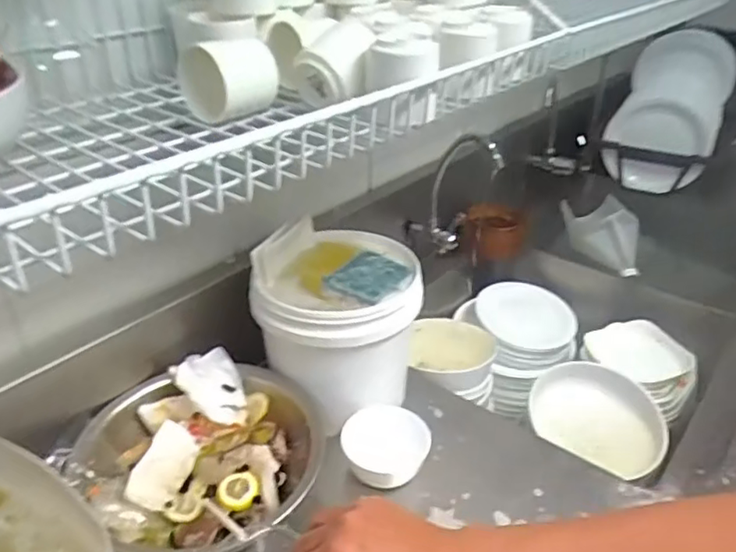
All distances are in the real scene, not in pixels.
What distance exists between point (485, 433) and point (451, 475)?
0.083 m

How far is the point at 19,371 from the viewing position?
2.283 feet

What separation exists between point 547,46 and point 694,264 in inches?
38.71

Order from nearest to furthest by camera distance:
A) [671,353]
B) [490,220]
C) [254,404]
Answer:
[254,404] → [671,353] → [490,220]

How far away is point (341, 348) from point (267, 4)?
0.388 metres

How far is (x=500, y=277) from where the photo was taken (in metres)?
1.233

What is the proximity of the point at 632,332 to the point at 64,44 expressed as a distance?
38.61 inches

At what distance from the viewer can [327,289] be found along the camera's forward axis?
0.760 meters

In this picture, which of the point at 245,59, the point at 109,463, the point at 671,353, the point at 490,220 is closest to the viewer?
the point at 245,59

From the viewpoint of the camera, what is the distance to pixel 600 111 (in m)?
2.028

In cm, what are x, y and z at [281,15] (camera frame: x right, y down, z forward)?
(-8.8, -26.5, 61.8)

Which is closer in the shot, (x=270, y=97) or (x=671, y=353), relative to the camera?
(x=270, y=97)

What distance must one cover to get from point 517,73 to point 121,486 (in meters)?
0.625

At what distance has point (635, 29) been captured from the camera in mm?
918

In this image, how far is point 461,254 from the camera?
1153 millimetres

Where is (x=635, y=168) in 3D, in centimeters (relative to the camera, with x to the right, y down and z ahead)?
(66.7, -26.7, 150.8)

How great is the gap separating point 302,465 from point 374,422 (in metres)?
0.102

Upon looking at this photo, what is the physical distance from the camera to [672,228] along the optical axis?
4.554 ft

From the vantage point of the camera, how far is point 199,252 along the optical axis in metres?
0.802

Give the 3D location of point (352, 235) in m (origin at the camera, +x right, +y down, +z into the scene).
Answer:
(-0.022, -0.057, 0.864)

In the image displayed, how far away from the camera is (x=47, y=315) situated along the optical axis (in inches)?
26.92

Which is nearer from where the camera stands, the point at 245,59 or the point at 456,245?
the point at 245,59

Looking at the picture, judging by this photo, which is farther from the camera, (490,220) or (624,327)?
(490,220)
